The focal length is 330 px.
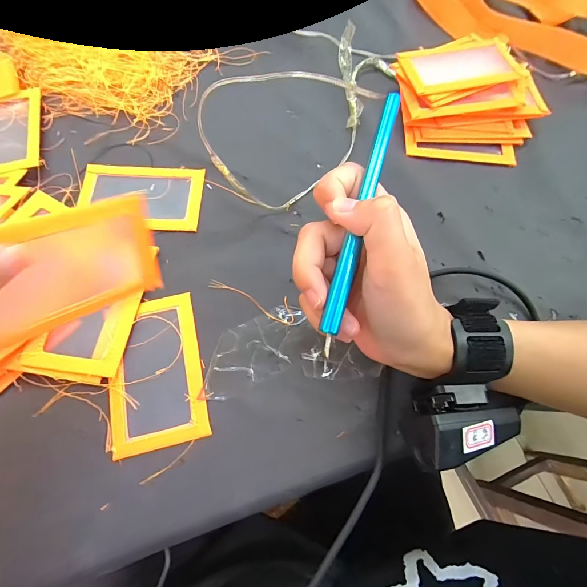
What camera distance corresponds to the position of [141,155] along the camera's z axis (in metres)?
0.303

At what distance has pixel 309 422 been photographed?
0.225 metres

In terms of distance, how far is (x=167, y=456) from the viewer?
21.6cm

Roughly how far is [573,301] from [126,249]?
329 mm

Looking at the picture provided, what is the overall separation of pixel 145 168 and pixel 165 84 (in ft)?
0.332

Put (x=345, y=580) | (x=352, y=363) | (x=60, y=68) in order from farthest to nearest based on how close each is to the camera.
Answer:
(x=60, y=68), (x=345, y=580), (x=352, y=363)

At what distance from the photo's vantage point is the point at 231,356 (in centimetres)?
24.0

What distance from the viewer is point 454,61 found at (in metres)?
0.322

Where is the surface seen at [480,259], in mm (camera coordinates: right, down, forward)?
(152, -28, 267)

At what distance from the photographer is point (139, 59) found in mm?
324

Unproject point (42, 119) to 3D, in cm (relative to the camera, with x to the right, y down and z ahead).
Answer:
(-23.7, -16.4, 31.1)

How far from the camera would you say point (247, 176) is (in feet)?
0.994

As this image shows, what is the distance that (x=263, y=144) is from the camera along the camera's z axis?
0.320 meters

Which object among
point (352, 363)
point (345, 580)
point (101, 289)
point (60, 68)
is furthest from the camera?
point (60, 68)

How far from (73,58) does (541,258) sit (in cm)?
47.4

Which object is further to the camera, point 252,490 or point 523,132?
point 523,132

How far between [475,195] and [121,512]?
371mm

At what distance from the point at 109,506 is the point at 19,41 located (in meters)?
0.447

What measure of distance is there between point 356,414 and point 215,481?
10.2cm

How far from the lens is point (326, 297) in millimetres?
168

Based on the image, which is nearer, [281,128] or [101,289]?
[101,289]

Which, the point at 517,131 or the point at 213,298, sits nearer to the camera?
the point at 213,298

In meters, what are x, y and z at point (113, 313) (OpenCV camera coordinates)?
(-0.132, 0.015, 0.241)
